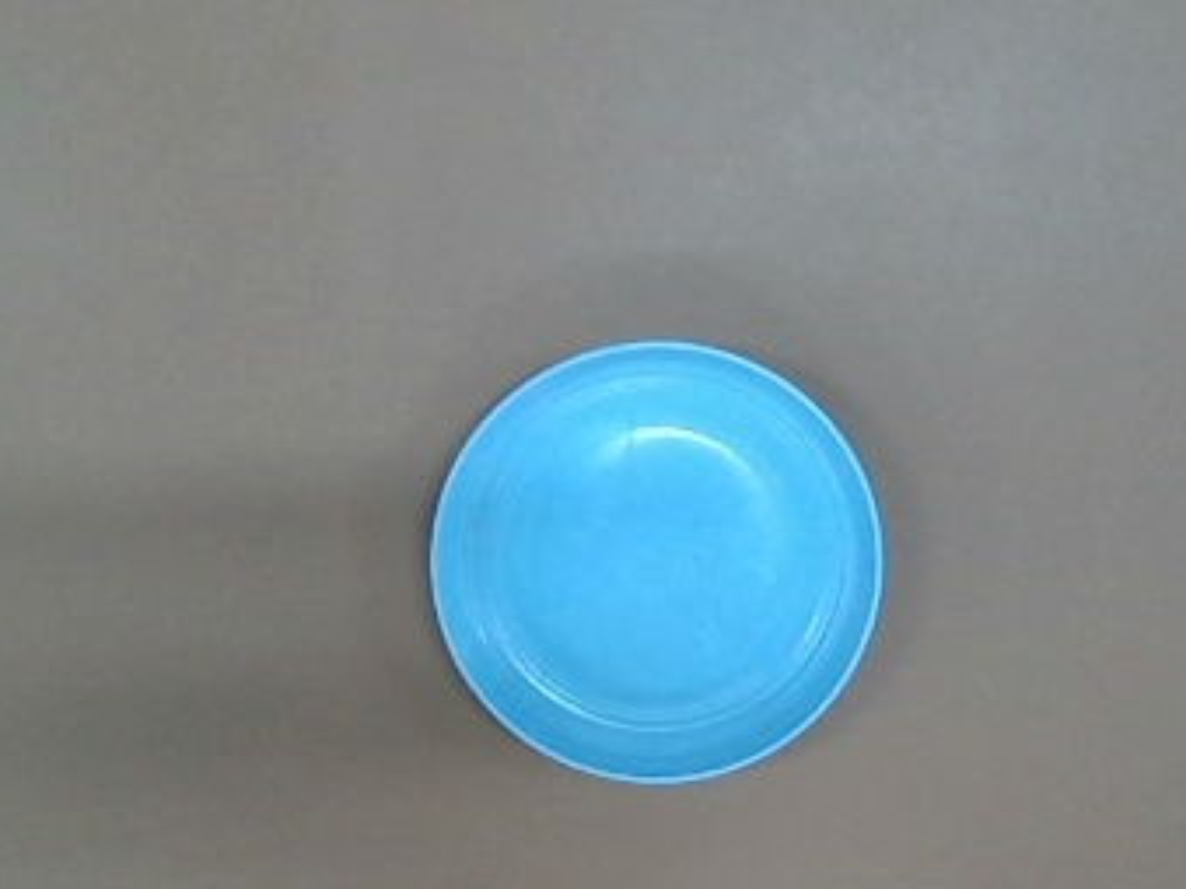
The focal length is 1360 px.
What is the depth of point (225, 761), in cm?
64.1
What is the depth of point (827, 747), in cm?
63.5
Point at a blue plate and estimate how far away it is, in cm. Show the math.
Location: (659, 561)
Endpoints: (428, 565), (883, 565)
Apparent size = 883 - 428 = 455 px
Actual size ≈ 20.0 cm
Distance from the camera = focal length · actual size / apparent size = 1360 · 20.0 / 455 = 59.8 cm
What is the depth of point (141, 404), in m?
0.609
